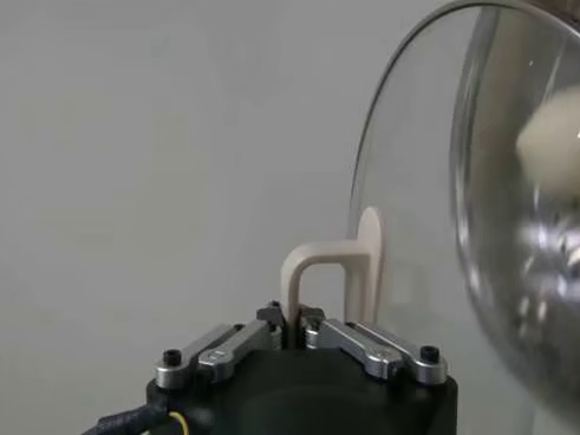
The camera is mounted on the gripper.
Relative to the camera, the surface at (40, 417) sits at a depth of 25 in.
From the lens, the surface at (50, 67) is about 21 in away.
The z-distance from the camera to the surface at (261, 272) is 23 in.
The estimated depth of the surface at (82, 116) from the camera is 21 in.
